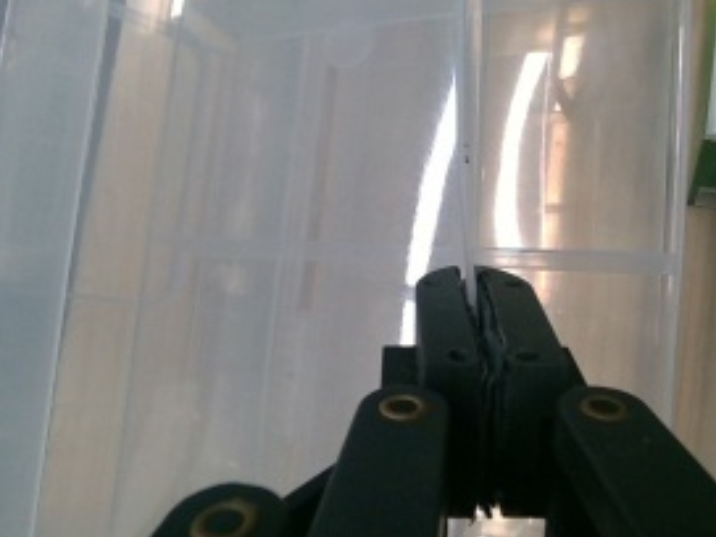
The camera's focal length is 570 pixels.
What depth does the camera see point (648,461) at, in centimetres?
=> Maybe 5.9 centimetres.
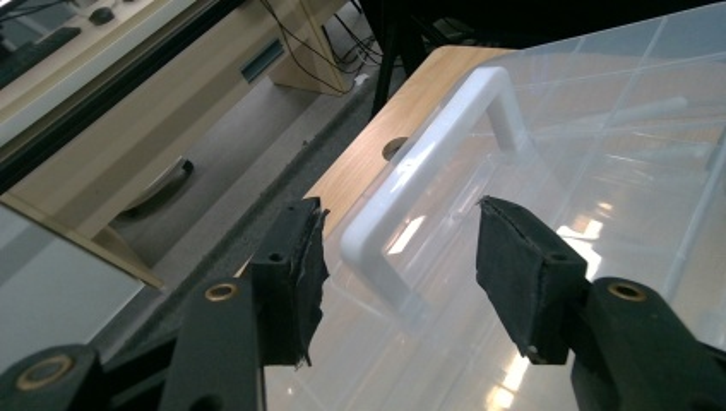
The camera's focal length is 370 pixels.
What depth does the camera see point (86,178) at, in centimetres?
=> Maybe 114.7 centimetres.
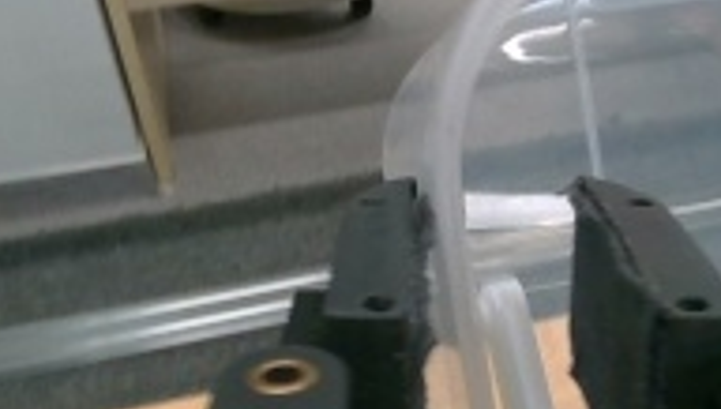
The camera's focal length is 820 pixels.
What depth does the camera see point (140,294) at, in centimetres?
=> Maybe 124.0 centimetres.
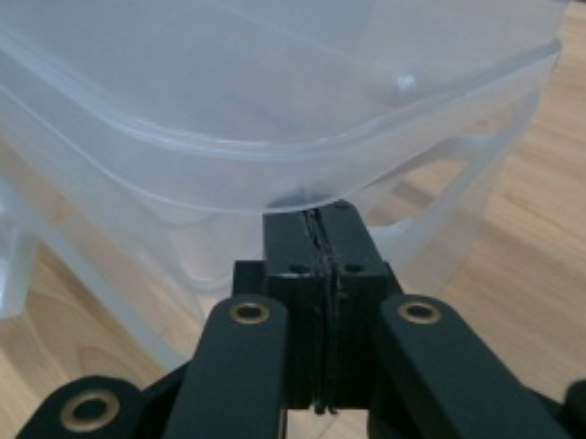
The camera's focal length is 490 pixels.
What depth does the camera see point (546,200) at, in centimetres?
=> Maybe 29.3 centimetres.
